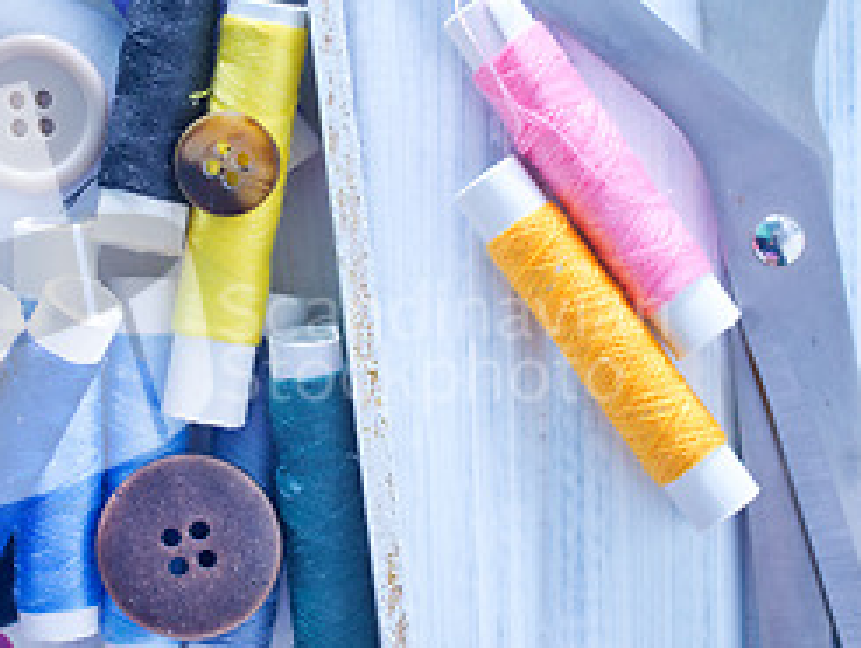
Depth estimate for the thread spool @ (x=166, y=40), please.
0.365 m
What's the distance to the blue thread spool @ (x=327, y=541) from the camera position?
0.369 m
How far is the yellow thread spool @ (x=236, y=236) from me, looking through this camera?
0.367 m
